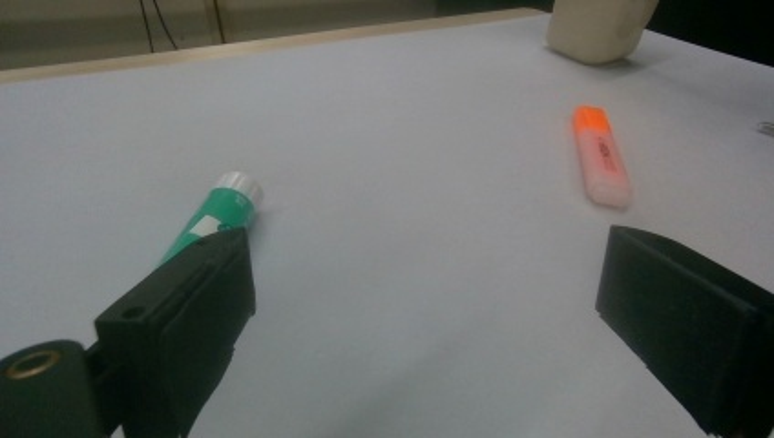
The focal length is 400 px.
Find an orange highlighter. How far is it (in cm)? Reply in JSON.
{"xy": [605, 177], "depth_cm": 24.5}
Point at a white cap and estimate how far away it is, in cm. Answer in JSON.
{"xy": [238, 181], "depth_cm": 20.6}
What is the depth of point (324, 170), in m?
0.26
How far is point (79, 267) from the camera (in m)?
0.19
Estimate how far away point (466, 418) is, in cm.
14.8
